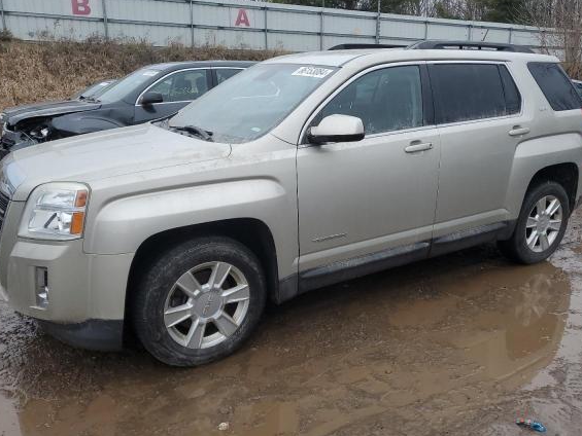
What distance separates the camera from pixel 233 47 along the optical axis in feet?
76.1

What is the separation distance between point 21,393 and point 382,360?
2.09 meters

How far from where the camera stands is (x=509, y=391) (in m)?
3.11

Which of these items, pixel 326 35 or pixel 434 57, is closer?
pixel 434 57

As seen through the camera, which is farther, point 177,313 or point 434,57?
point 434,57

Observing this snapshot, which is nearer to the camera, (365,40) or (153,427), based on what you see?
(153,427)

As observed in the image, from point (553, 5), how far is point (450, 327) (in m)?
19.6

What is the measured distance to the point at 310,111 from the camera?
355cm

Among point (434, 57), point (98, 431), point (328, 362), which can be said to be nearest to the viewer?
point (98, 431)

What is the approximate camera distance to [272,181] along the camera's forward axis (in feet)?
11.0

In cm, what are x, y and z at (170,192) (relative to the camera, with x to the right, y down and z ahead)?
(-66, -14, 306)

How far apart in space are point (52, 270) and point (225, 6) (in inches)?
856

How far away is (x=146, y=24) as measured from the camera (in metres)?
21.3

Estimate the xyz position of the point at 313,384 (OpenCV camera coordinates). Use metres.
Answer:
(0.13, 0.96, 3.20)

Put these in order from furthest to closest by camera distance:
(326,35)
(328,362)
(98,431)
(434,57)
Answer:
1. (326,35)
2. (434,57)
3. (328,362)
4. (98,431)

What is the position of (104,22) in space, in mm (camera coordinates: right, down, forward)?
(-6944, -7312, 20634)

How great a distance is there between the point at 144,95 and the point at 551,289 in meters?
5.91

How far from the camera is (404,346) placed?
362cm

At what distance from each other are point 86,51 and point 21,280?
19555mm

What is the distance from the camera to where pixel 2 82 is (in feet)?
59.9

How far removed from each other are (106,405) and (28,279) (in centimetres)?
80

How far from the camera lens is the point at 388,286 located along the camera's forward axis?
4.60 metres

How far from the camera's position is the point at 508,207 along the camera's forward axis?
4592 millimetres
